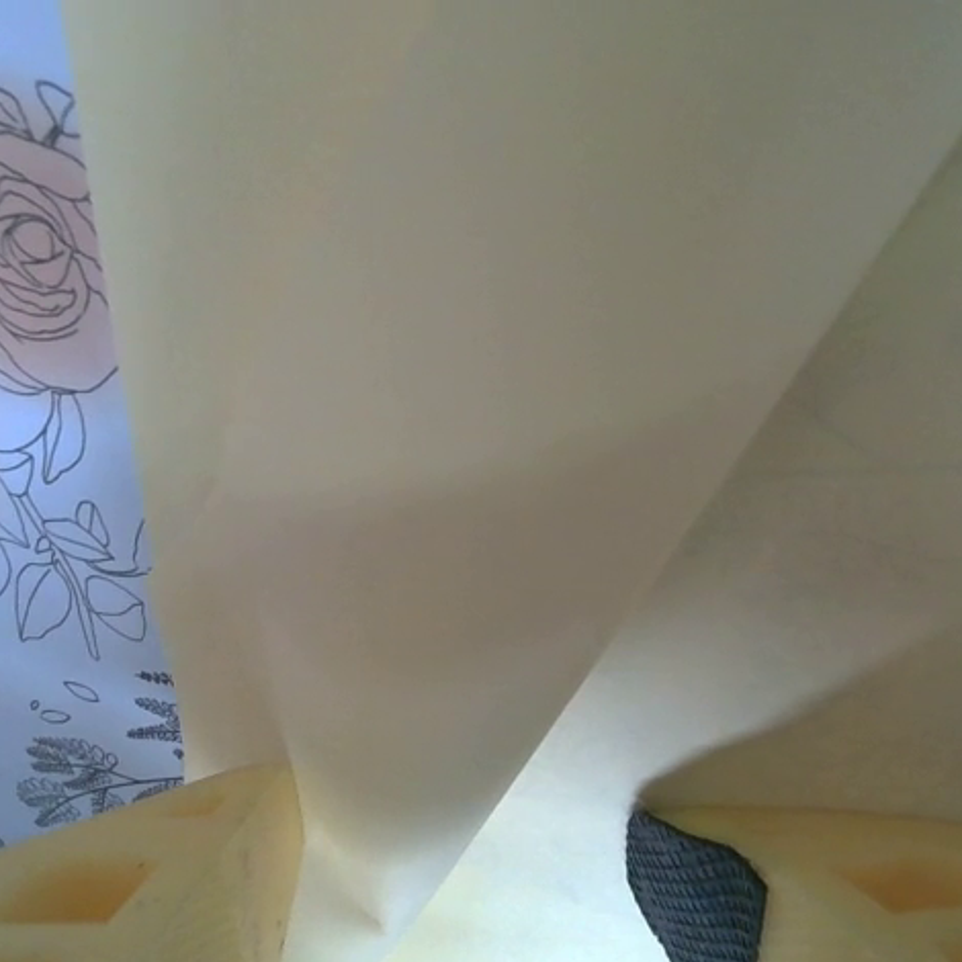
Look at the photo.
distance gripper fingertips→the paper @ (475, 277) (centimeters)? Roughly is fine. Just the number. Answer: 6
